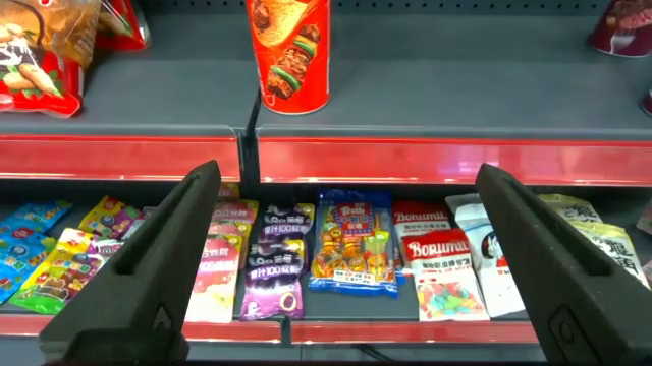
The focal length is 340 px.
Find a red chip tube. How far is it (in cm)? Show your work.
Location: (288, 51)
Endpoints: (256, 57), (328, 57)
Apparent size = 328 - 256 = 72 px
Real size ≈ 6.0 cm
Depth = focal length × real size / apparent size = 340 × 6.0 / 72 = 28.3 cm
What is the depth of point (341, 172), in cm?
29.0
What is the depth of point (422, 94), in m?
0.331
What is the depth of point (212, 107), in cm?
31.4
